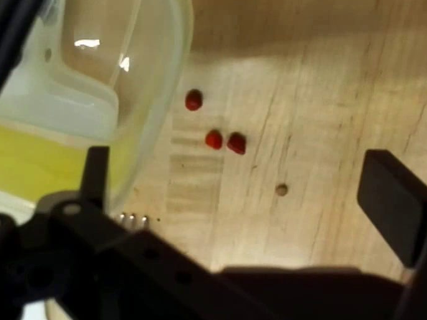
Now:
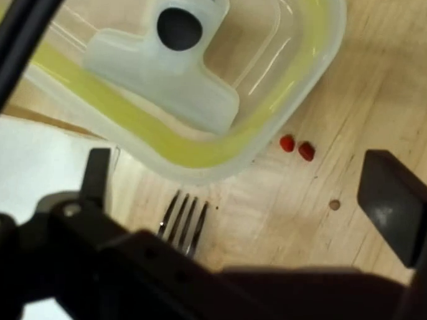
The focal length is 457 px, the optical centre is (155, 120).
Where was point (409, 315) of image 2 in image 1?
on the gripper
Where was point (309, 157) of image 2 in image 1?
[241, 149]
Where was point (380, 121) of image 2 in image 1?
[312, 91]
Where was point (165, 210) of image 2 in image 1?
hidden
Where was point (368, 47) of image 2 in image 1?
[279, 9]
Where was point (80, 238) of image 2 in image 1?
on the gripper
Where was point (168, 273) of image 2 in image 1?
on the gripper
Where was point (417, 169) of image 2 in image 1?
[364, 133]
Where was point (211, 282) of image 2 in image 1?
on the gripper
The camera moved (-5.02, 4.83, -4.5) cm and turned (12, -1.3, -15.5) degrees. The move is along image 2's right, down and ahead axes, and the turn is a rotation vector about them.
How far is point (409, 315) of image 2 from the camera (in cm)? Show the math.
In image 1: it moves with the camera, so can't triangulate
Depth ≈ 7.4 cm
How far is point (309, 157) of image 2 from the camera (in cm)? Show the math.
In image 1: (241, 149)
Lens distortion: small
Without the rotation = (241, 149) rotated by (-12, 1.3, 15.5) degrees = (231, 272)
Shift in y = 272 − 157 = 115 px
Pixels from centre = 272 − 120 = 152 px
Depth = (focal length × move down − pixels from centre × move ahead) / shift = (457 × 4.83 − 152 × (-4.5)) / 115 = (2207.31 − (-684)) / 115 = 2891.31 / 115 = 25.1 cm
